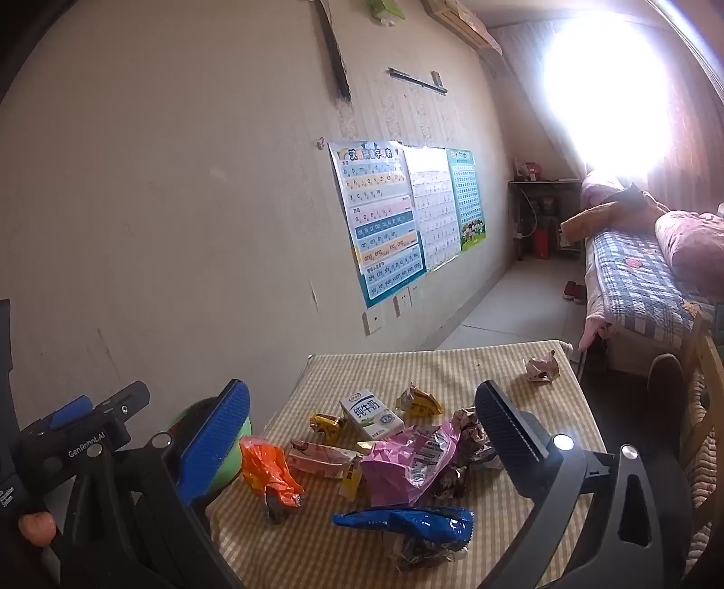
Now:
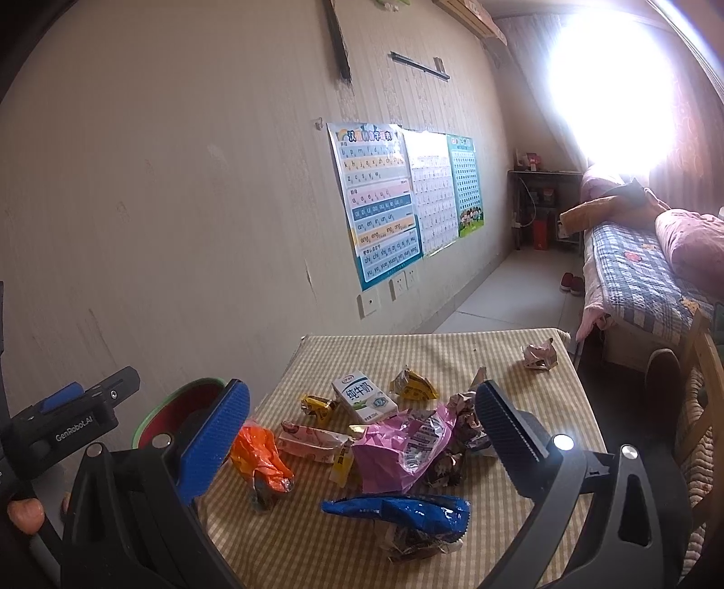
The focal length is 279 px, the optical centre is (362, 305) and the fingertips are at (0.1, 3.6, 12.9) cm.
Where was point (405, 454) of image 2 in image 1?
[411, 469]
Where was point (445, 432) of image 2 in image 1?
[449, 447]
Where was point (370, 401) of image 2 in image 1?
[377, 418]
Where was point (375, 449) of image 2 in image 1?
[383, 464]
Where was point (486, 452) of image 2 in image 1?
[490, 464]
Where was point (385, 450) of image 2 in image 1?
[392, 465]
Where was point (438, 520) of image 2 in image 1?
[443, 530]
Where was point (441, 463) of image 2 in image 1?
[447, 477]
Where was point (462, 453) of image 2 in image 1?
[466, 466]
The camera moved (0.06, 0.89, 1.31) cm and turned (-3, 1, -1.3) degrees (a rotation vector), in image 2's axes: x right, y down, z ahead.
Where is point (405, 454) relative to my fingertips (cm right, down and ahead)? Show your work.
Match in image 1: (411, 469)
Lens distortion: too large to triangulate
Depth by eye ≈ 24.1 cm
Right of the camera ≈ 4.2 cm
Down from the camera ≈ 14.4 cm
From the fingertips = (right, down, depth) − fingertips = (4.2, 14.4, 24.1) − (0.1, 3.6, 12.9) = (4.1, 10.8, 11.2) cm
Between the fingers? no
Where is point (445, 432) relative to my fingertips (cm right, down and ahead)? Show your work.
Match in image 1: (449, 447)
Lens distortion: too large to triangulate
Depth by eye ≈ 27.4 cm
Right of the camera ≈ 9.1 cm
Down from the camera ≈ 13.9 cm
From the fingertips = (right, down, depth) − fingertips = (9.1, 13.9, 27.4) − (0.1, 3.6, 12.9) = (9.0, 10.3, 14.5) cm
Between the fingers? no
